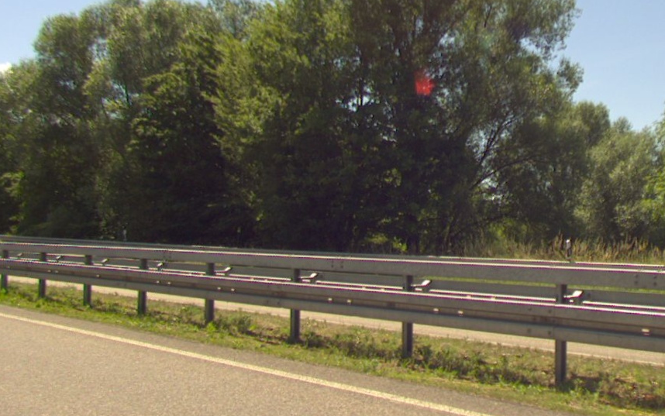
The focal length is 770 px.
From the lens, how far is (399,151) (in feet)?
109

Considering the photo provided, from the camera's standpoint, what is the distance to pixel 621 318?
241 inches

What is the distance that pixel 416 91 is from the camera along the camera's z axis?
107 feet

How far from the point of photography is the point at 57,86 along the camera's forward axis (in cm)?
5246

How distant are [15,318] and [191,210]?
30189 mm

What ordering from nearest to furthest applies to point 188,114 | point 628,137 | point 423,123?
1. point 423,123
2. point 188,114
3. point 628,137

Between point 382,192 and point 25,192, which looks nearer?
point 382,192

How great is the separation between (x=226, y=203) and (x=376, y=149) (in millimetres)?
12849

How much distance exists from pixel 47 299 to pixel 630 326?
12758mm

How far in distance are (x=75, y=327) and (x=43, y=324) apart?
720 millimetres

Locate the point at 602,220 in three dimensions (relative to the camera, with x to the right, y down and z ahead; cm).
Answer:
(2243, 98, 6185)

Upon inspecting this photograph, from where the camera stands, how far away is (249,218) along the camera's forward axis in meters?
38.1

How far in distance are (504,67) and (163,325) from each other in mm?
29890

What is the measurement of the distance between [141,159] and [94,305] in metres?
35.1

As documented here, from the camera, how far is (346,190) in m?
31.9

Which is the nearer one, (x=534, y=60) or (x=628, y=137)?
(x=534, y=60)

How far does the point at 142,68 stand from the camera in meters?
50.8

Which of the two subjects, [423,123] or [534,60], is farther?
[534,60]

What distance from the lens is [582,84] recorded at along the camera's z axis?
4339 centimetres

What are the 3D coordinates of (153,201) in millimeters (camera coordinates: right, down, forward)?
(-9961, -384, 46040)

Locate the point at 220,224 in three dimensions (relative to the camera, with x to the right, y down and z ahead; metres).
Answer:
(-5.74, 0.84, 42.09)

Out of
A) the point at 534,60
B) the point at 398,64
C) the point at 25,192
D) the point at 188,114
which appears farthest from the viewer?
the point at 25,192

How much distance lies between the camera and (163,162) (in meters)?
45.8
